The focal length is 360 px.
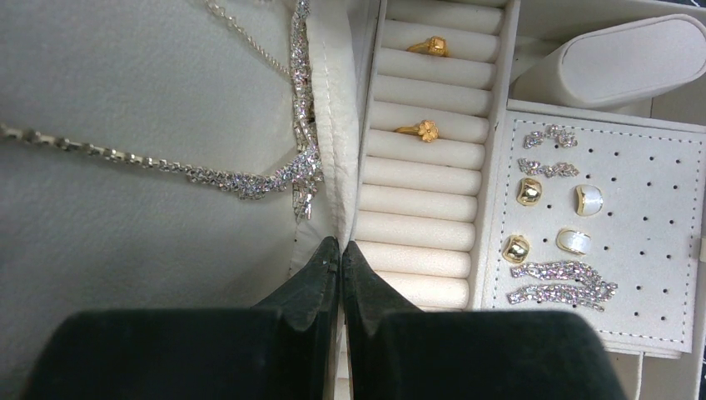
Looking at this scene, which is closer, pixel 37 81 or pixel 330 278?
pixel 37 81

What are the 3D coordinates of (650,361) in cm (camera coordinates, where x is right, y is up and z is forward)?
(21.0, -10.9, 24.5)

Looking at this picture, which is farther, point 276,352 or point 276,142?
point 276,142

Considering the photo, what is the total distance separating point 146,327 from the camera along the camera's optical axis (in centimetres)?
3.3

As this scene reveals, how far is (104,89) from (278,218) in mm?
81

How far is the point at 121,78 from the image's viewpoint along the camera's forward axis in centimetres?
8.1

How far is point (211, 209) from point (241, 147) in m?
0.024

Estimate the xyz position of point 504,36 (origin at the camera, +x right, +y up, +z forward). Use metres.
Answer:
(0.106, 0.113, 0.241)

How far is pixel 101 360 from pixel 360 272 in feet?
0.250

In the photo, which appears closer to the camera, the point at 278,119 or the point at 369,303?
the point at 369,303

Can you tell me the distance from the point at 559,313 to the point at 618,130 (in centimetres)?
27.3

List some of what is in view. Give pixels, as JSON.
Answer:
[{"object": "sparkly necklace", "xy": [250, 178]}]

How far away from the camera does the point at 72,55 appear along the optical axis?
7.1 centimetres

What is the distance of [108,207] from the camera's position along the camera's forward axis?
0.083 metres

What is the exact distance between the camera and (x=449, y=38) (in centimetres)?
24.2

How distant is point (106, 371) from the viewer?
30mm

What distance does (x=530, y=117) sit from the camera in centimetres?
24.1

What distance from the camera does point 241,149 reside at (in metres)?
0.124
